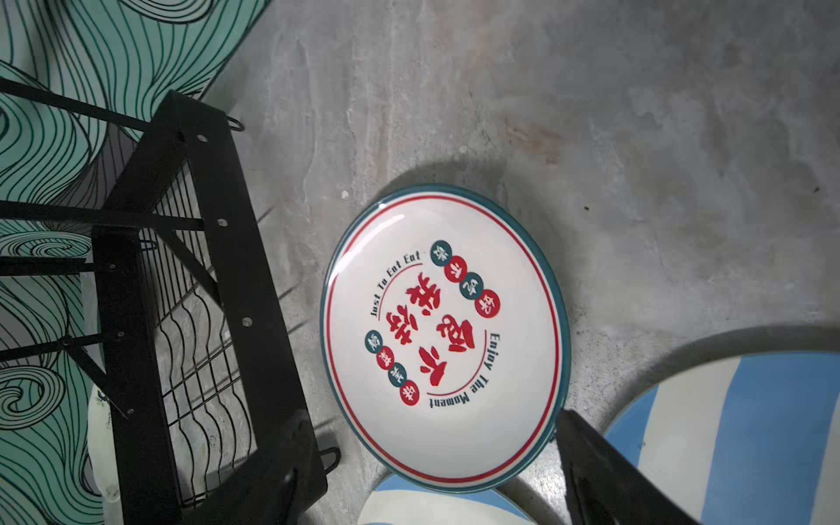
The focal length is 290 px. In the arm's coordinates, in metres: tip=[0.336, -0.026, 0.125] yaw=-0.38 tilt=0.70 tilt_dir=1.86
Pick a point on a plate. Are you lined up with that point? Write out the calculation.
Plate: pixel (444, 325)
Going straight down, the gripper lands at: (511, 351)
Error right in the picture ≈ -0.051 m
Error up in the picture ≈ 0.013 m
Picture right, in the arm's axes = (cos(yaw), sin(yaw)) = (cos(-0.38), sin(-0.38)) = (0.929, -0.371)
Picture up, in the arm's axes = (-sin(yaw), cos(yaw)) = (0.371, 0.929)
Move = error right × picture right + error up × picture up = -0.051 × (0.929, -0.371) + 0.013 × (0.371, 0.929) = (-0.043, 0.031) m
New position = tip + move = (0.336, -0.026) + (-0.043, 0.031) = (0.293, 0.005) m
Distance to move = √((-0.043)² + 0.031²) = 0.053 m
Lined up (within 0.02 m)? 0.053 ≥ 0.02, so no
